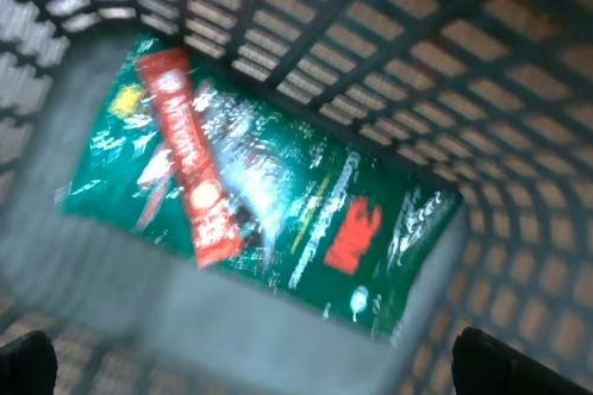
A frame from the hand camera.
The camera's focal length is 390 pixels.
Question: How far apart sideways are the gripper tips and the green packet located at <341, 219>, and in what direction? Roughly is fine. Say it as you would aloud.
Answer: Seventy millimetres right.

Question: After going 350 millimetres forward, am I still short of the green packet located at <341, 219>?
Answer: No.

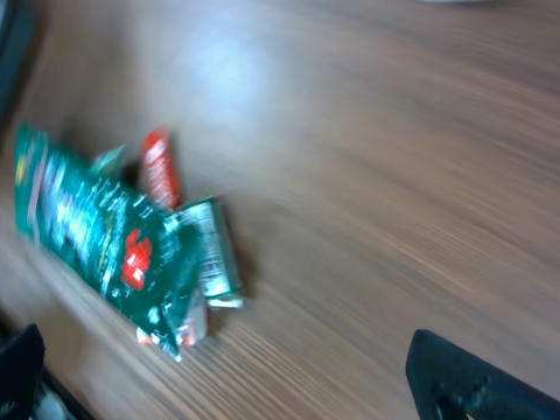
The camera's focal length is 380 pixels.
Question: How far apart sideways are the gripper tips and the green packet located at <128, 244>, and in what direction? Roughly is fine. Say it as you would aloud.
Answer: One hundred millimetres left.

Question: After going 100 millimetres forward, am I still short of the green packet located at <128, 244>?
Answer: Yes.

